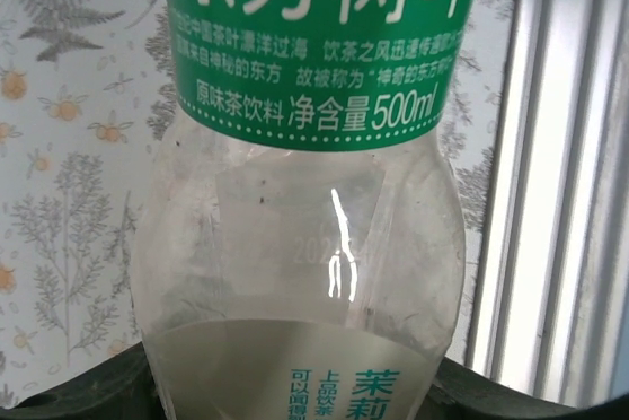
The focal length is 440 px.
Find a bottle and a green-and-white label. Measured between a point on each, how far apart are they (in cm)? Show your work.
Bottle: pixel (298, 269), depth ≈ 6.3 cm
Green-and-white label: pixel (295, 69), depth ≈ 5.0 cm
Difference across the image ≈ 2.3 cm
Depth difference = 6.3 - 5.0 = 1.3 cm
Distance = sqrt(difference across the image^2 + depth difference^2) = sqrt(2.3^2 + 1.3^2) = 2.6 cm
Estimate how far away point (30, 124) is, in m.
0.312
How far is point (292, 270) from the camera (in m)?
0.063
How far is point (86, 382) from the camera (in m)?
0.086
